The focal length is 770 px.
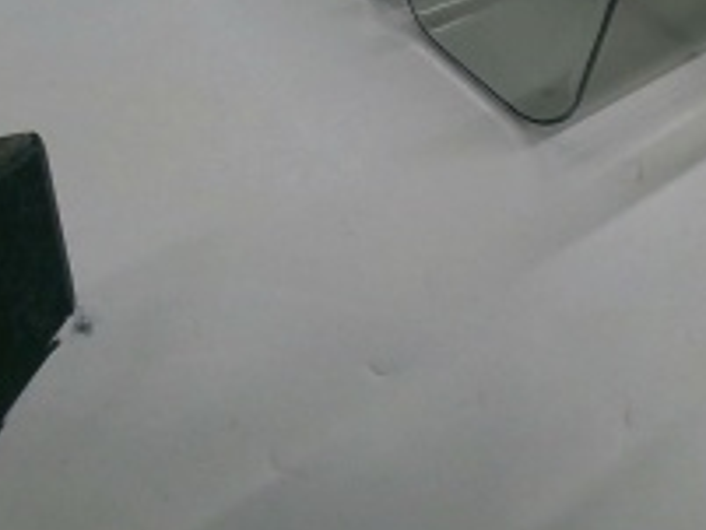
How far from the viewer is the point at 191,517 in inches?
4.92

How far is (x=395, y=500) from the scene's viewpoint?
5.04 inches

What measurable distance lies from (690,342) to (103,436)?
109 mm

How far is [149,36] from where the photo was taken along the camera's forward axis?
0.191m

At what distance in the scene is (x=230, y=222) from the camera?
0.159 metres

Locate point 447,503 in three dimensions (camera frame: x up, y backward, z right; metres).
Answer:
(-0.039, -0.128, 0.016)

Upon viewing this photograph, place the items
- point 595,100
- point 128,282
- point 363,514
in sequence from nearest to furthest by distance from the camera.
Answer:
point 363,514, point 128,282, point 595,100

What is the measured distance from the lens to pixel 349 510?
0.127 meters

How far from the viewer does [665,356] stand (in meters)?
0.145

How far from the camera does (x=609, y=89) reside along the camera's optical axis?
171mm

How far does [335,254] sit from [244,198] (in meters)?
0.024

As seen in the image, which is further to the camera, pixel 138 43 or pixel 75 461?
pixel 138 43

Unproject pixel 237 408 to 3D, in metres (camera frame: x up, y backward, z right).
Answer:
(-0.025, -0.136, -0.020)

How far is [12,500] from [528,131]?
0.128 metres

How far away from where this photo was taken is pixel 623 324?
0.149m

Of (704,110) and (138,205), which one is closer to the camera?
(138,205)

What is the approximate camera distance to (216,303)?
148mm

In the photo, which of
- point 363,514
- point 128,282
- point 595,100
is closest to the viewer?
point 363,514

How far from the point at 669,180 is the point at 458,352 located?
70 millimetres

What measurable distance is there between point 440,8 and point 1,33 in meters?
0.108

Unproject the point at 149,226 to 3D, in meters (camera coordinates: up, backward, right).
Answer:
(0.008, -0.157, -0.041)

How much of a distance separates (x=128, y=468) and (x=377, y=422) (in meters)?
0.042
